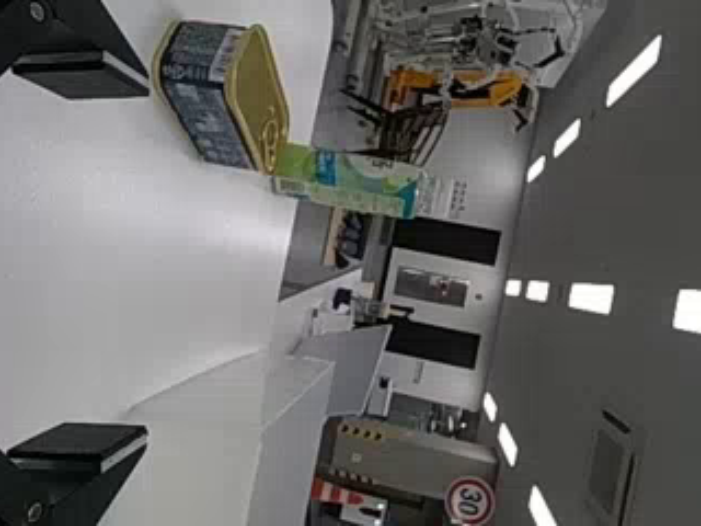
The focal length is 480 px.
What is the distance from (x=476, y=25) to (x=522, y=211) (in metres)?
7.87

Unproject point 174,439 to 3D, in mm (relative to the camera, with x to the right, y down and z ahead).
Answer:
(-112, 113, 307)

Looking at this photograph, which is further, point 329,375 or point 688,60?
point 688,60

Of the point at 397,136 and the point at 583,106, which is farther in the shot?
the point at 583,106

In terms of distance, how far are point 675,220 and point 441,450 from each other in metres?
5.76

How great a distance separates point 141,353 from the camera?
315mm

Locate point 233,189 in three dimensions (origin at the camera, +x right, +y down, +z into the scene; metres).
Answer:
(-0.098, -0.062, 0.404)

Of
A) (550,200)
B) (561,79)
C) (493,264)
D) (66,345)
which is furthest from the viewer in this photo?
(493,264)

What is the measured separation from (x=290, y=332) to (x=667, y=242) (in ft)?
11.98

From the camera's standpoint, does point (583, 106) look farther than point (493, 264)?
No

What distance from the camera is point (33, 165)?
0.21 m

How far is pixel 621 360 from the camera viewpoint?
156.92 inches

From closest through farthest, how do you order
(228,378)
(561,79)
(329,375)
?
(228,378), (329,375), (561,79)

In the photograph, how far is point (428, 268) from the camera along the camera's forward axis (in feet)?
37.05

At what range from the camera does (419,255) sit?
11.36 meters

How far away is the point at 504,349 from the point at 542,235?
249.1cm

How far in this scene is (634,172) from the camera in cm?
460.3

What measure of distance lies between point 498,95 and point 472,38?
2.68 m

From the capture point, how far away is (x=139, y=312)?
0.30m

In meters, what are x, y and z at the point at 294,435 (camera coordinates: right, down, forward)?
(-0.066, 0.205, 0.567)

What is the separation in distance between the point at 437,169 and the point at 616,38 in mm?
5486

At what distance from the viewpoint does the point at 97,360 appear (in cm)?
27.4

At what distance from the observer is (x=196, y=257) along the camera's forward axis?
36.2 cm
